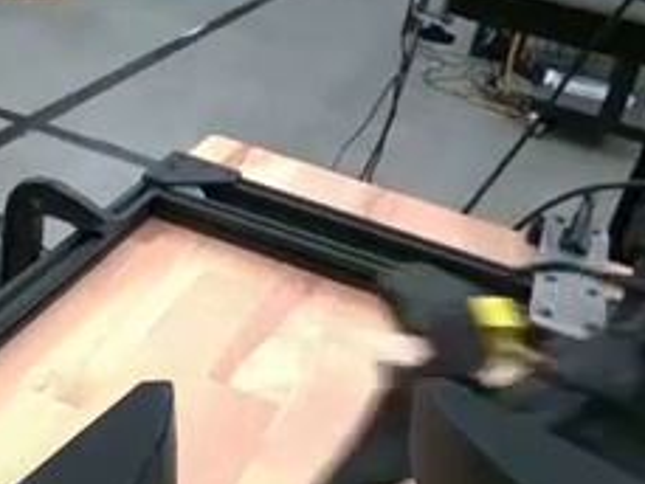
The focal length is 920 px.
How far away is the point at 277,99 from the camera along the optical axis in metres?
3.407

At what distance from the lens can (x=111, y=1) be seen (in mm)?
4011

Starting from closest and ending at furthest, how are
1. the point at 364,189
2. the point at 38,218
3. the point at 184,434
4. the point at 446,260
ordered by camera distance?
the point at 184,434, the point at 38,218, the point at 446,260, the point at 364,189

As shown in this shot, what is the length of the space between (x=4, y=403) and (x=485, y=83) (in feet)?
11.774

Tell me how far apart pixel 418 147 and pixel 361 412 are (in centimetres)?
271.1

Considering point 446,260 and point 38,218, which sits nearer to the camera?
point 38,218

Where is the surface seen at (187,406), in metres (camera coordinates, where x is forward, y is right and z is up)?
(0.502, -0.077, -0.092)

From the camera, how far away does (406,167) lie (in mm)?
3037

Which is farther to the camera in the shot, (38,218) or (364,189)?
(364,189)

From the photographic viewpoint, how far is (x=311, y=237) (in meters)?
0.676

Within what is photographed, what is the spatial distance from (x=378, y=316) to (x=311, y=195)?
6.32 inches

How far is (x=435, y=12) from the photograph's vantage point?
1139 millimetres

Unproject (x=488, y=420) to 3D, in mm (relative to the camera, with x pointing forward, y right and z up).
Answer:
(93, 16, -18)

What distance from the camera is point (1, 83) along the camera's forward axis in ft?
9.871

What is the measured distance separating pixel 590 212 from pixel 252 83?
281.4 cm

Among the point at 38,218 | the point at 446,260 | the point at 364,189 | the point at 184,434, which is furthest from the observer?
the point at 364,189

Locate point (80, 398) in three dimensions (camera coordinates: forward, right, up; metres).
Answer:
(0.485, -0.133, -0.086)

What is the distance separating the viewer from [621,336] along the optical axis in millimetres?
405

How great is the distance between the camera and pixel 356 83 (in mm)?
3734

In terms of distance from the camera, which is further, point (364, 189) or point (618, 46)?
point (618, 46)

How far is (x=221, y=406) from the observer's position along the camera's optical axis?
0.509m

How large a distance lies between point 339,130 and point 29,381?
9.244 ft

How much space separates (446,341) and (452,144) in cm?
295.6
